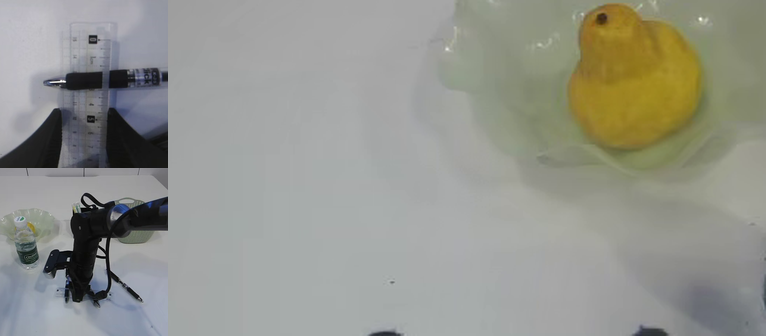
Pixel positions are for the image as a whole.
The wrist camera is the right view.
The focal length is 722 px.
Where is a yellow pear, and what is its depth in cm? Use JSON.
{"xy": [634, 83], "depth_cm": 38.2}
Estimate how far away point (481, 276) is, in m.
0.394
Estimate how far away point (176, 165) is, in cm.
48.3
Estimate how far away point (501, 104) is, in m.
0.428
